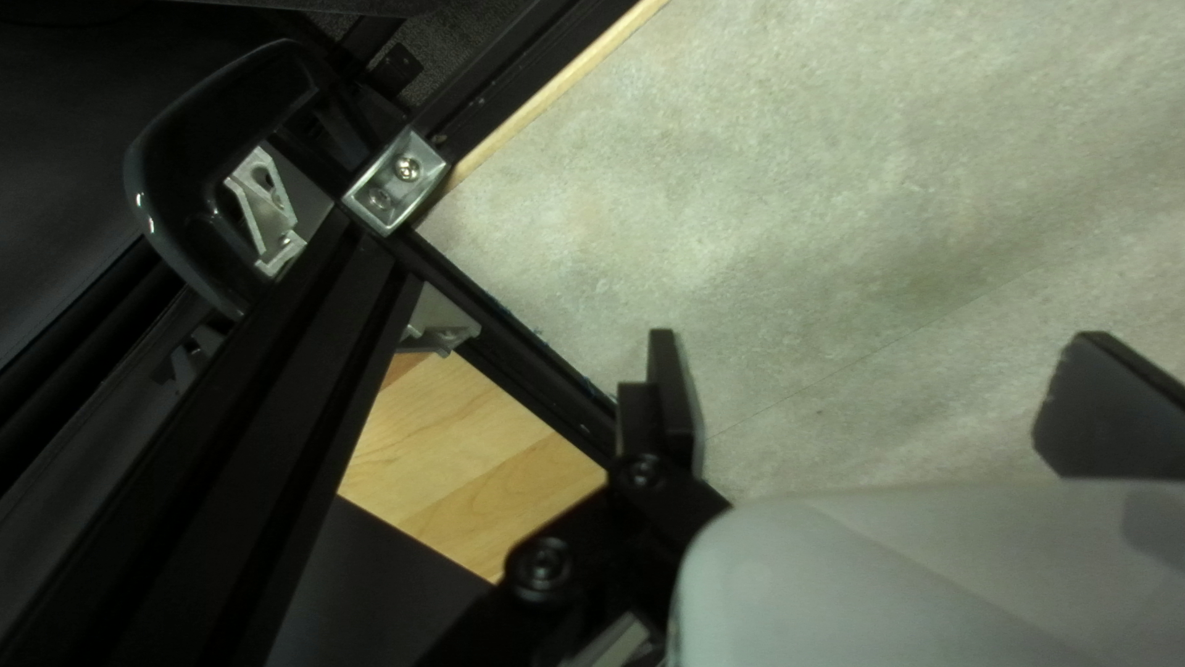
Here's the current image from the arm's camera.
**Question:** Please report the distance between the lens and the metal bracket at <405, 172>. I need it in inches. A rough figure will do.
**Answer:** about 9 in

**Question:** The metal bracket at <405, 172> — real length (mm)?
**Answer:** about 34 mm

